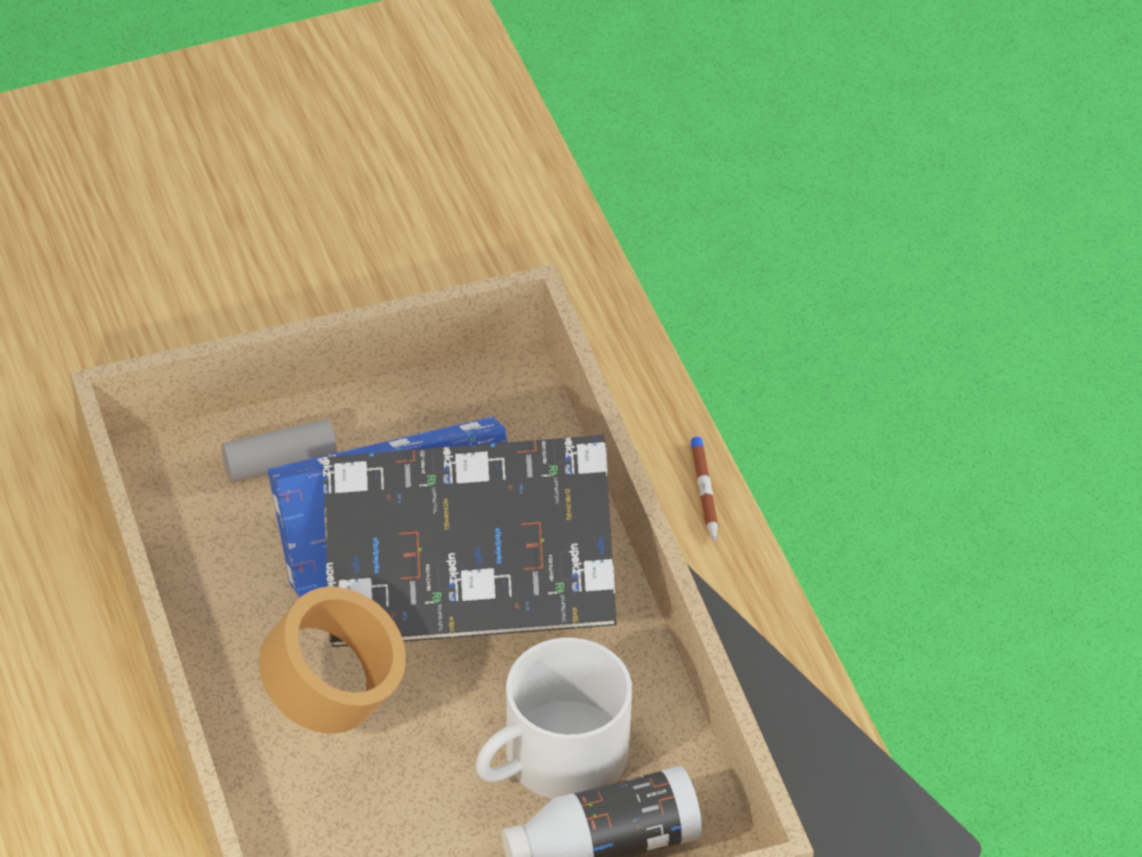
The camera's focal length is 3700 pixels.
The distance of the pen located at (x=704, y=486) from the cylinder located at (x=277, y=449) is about 0.34 m.
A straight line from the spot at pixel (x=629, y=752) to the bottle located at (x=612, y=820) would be 0.11 m long.
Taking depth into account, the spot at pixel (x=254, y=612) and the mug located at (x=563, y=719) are 0.26 m apart.
